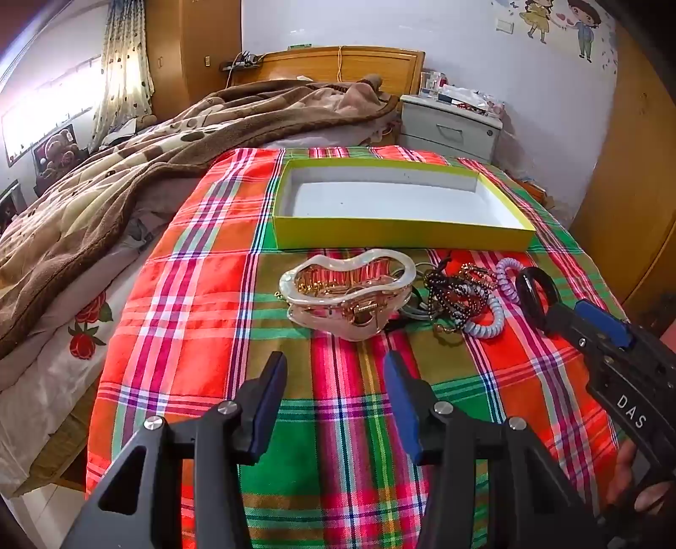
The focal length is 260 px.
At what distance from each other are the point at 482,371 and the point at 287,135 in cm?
64.0

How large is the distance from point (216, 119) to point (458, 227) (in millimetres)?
1062

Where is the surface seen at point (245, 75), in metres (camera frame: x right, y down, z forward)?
(-0.669, -1.619, 1.368)

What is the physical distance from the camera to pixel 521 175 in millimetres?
940

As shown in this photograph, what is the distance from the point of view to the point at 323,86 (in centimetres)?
94.7

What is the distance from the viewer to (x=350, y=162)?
31.0 centimetres

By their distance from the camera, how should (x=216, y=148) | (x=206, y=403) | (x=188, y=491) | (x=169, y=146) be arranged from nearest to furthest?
(x=188, y=491) → (x=206, y=403) → (x=216, y=148) → (x=169, y=146)

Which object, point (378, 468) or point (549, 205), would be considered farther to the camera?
point (549, 205)

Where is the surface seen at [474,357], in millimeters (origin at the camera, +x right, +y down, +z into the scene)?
(97, 47, 157)

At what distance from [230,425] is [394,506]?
0.099 meters

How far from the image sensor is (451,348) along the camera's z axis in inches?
6.48

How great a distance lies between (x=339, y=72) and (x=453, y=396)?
1.626m

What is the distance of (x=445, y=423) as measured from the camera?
0.223 feet

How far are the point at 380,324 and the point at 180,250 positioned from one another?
7.89 inches

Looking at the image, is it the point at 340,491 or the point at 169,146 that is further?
the point at 169,146

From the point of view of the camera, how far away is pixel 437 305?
0.584ft

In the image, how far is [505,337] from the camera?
16.8cm

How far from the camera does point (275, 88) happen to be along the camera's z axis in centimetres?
107.8

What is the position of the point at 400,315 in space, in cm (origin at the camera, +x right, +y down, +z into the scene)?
(4.8, 1.8, 18.3)

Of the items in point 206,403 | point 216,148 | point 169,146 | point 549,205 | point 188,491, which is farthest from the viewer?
point 549,205

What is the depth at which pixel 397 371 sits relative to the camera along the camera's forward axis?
10.0cm

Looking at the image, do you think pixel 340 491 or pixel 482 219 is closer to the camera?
pixel 340 491

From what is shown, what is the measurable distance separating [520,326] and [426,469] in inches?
5.53
